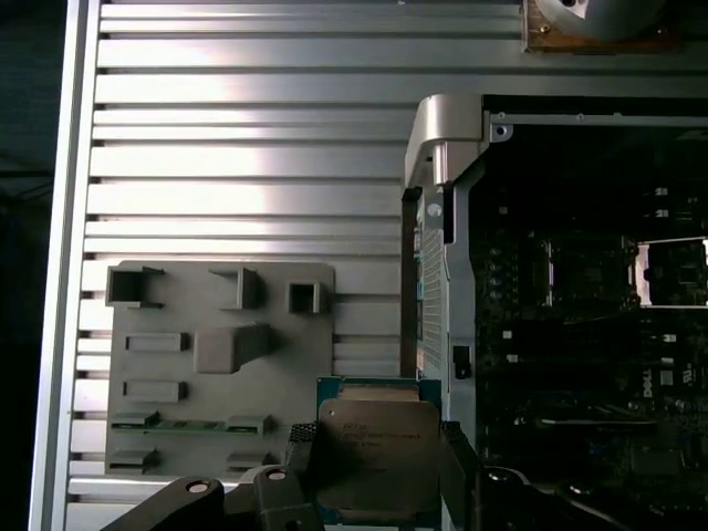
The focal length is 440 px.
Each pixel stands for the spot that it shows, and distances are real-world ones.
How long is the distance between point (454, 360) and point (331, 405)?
12.9 centimetres

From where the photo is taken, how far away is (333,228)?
44.5 cm

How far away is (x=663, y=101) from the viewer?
27.4 centimetres

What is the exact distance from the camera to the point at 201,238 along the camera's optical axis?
1.467ft

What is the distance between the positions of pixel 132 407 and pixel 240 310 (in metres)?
0.141

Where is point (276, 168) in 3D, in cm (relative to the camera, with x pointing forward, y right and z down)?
(45.2, -7.8, -10.4)

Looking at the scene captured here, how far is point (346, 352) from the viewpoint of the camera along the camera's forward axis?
1.418ft

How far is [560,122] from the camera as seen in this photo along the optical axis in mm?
275

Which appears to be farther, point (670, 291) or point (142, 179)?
point (142, 179)

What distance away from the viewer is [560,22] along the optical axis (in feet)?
1.447

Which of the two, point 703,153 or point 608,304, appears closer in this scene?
point 703,153

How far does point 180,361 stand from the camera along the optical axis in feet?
1.405

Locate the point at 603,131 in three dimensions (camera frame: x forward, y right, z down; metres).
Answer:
(0.285, 0.165, -0.091)

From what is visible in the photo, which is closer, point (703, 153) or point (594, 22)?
point (703, 153)

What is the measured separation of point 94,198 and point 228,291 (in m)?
0.176

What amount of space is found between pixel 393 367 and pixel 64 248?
358 mm

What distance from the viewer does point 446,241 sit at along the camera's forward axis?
0.285m
